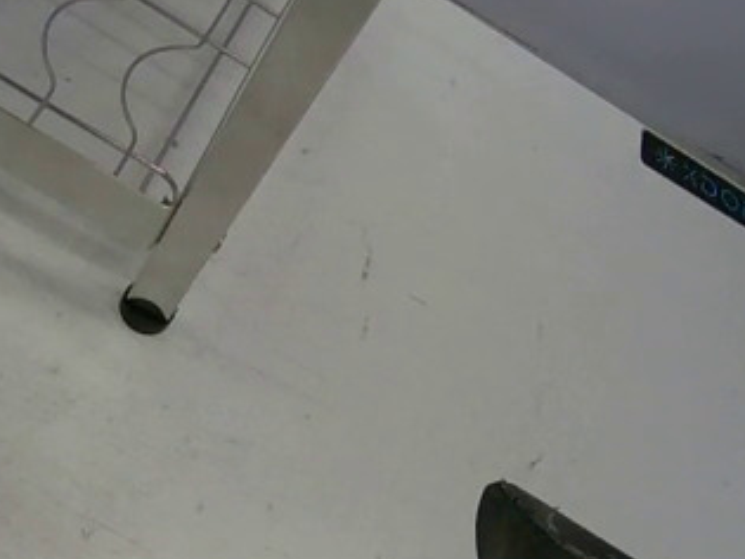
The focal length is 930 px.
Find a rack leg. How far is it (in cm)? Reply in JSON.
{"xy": [289, 79], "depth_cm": 28.1}
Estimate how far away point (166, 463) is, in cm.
37.4
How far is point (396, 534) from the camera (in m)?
0.41
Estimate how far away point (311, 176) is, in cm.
47.2
